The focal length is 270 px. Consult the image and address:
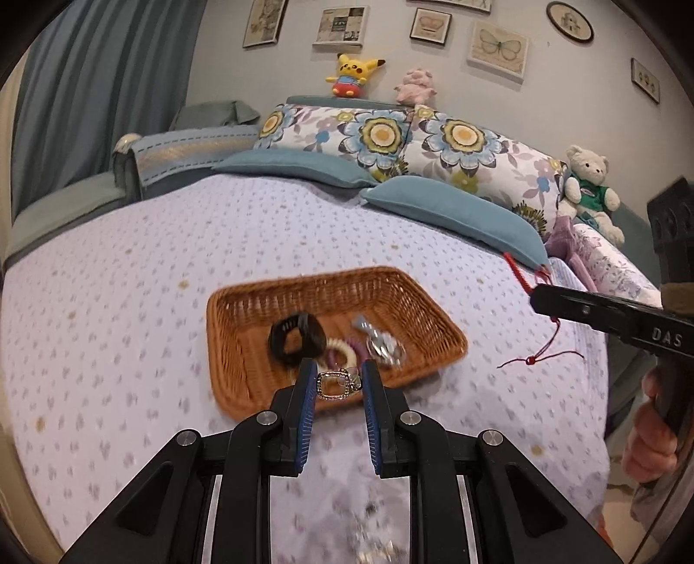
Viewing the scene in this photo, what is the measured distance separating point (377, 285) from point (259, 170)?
2.504 ft

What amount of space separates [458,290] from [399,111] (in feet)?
2.827

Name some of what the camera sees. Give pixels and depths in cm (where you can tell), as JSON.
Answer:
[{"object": "wicker basket", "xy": [234, 378], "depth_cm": 24.8}, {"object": "blurred silver chain", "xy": [373, 550]}, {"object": "lilac floral bedspread", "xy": [129, 303], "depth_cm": 33.4}, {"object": "teddy bear", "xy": [590, 186]}, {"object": "small square gold ring", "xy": [333, 385]}, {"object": "black band", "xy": [297, 338]}]

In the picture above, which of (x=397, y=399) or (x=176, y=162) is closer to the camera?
(x=397, y=399)

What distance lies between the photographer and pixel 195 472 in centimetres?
5.4

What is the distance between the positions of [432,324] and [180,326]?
353 millimetres

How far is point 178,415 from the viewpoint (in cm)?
22.3

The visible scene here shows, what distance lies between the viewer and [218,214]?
0.660m

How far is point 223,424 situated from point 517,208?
3.363 feet

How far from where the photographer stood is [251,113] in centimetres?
137.5

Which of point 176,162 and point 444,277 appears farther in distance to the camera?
point 176,162

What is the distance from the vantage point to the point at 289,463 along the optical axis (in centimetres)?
6.6

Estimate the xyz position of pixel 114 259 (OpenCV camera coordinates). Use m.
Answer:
(-0.494, -0.081, 0.420)

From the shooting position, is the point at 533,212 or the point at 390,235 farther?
the point at 533,212

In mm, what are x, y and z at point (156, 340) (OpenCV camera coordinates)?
(-251, 60, 295)

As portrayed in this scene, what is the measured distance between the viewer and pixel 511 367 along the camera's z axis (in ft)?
1.159

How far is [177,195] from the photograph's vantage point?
0.779 m

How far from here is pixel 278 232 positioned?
623 mm
